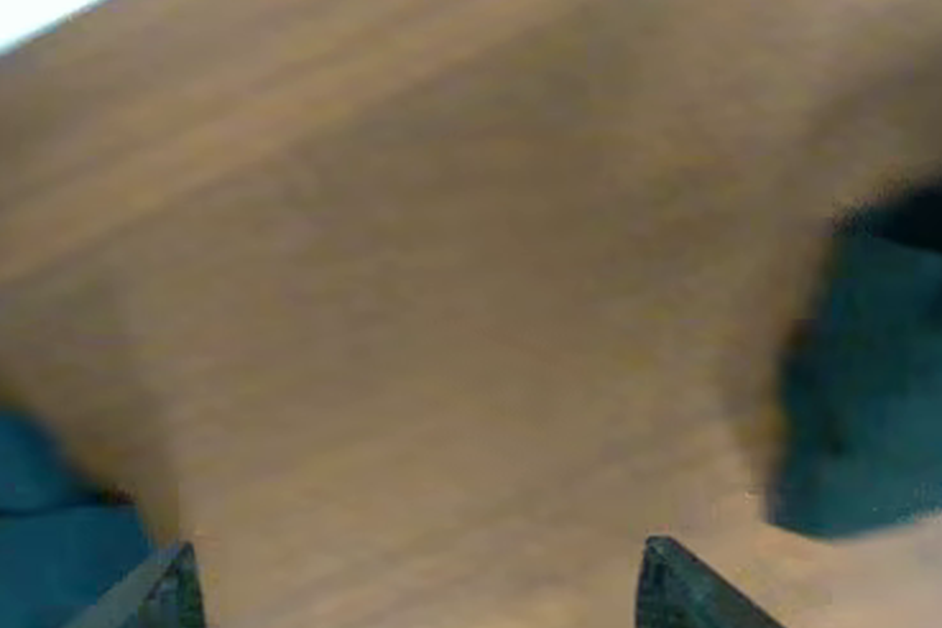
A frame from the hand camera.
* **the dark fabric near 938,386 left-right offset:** right: 20 cm
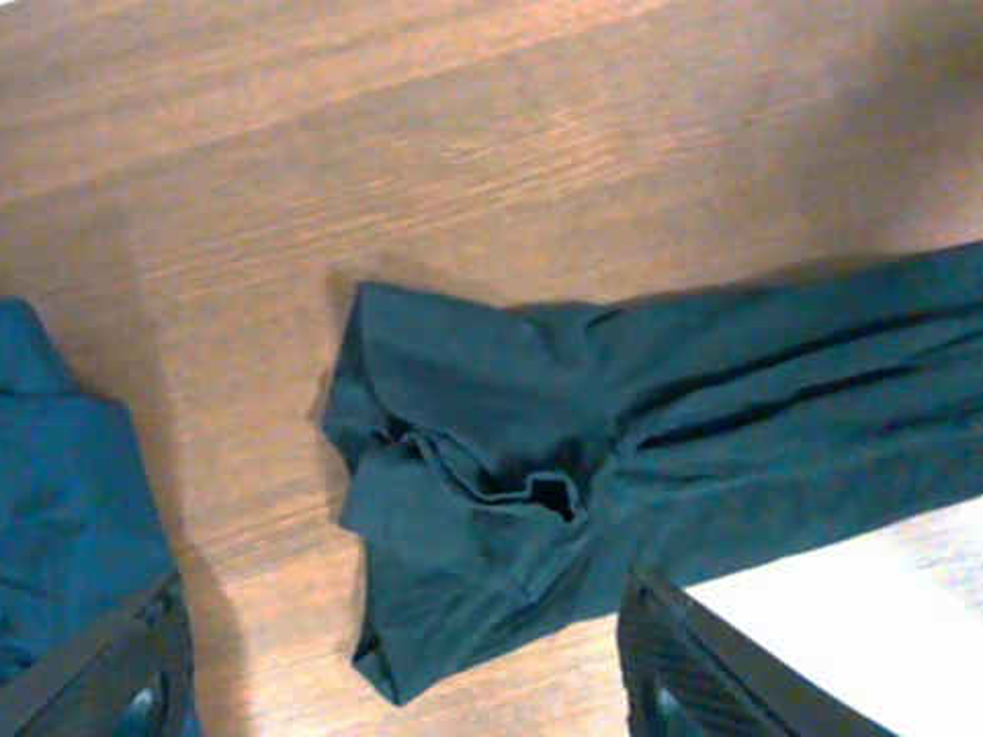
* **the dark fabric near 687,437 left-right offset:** right: 16 cm
